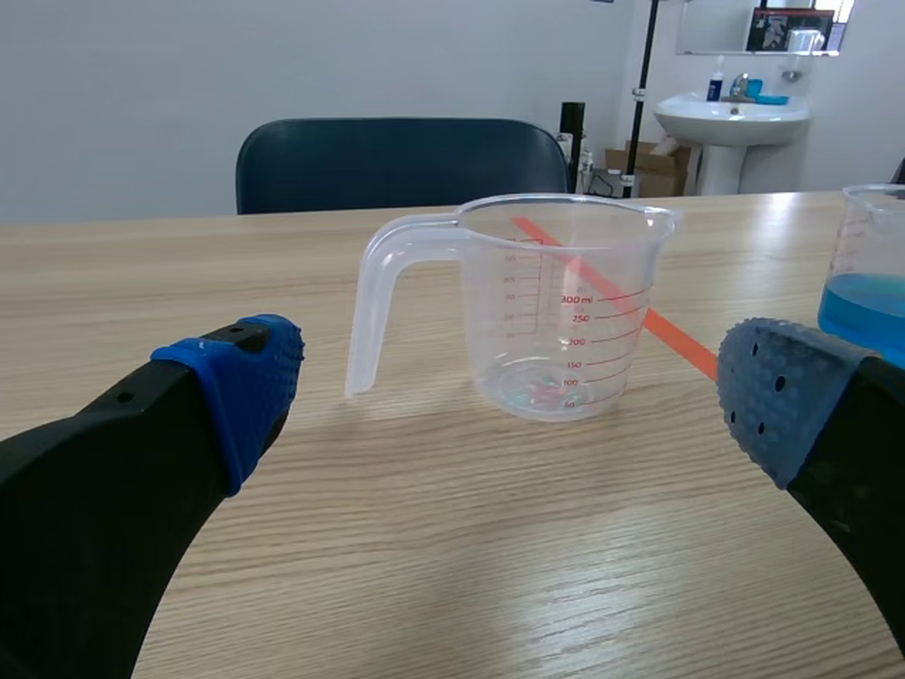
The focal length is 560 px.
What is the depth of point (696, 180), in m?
2.318
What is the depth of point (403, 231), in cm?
23.5
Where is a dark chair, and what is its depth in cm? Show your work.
Pixel: (396, 161)
Endpoints: (237, 168), (563, 153)
Size in pixels = √((563 - 237)² + (168 - 153)²) = 326 px
Actual size ≈ 43.3 cm
Distance from the camera = focal length · actual size / size in pixels = 560 · 43.3 / 326 = 74.4 cm
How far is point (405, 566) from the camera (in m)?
0.183
